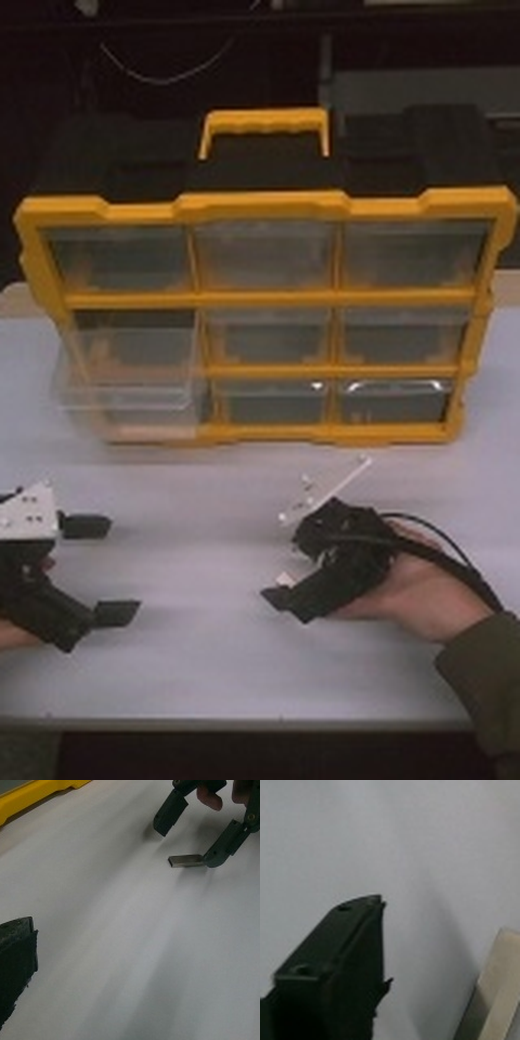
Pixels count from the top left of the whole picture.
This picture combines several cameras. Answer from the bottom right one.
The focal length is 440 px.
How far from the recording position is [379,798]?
144mm

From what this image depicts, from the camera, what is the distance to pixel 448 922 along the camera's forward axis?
12.4cm

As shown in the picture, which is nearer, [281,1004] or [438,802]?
[281,1004]

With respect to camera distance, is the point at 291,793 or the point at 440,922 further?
the point at 291,793

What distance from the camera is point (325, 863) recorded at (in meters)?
0.141

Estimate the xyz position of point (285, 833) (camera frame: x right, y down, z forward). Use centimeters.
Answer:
(-3.3, -2.5, 14.9)

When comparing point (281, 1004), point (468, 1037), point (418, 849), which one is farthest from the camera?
point (418, 849)

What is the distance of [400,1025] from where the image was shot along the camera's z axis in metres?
0.119

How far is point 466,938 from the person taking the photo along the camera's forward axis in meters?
0.122

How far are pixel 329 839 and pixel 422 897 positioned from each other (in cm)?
3.7

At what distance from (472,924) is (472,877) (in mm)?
14

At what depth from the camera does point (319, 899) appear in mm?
137

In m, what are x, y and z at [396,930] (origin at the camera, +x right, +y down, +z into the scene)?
(0.002, 0.006, 0.128)

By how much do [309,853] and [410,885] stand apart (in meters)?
0.035

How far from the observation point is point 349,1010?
0.078 metres

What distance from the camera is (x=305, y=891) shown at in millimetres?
140
